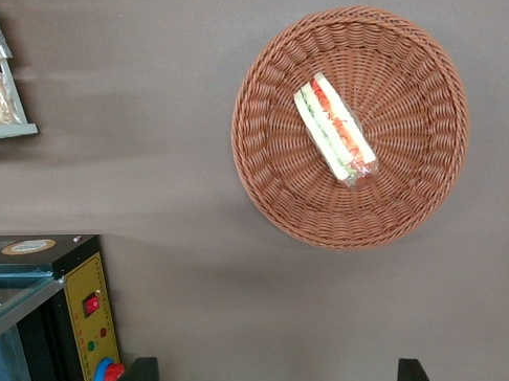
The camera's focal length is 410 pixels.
Would a computed width ratio of the basket seen at [277, 208] over the sandwich above one be a mistake?
Answer: no
Swinging the camera left or right: which one points it more at the sandwich?
Answer: right
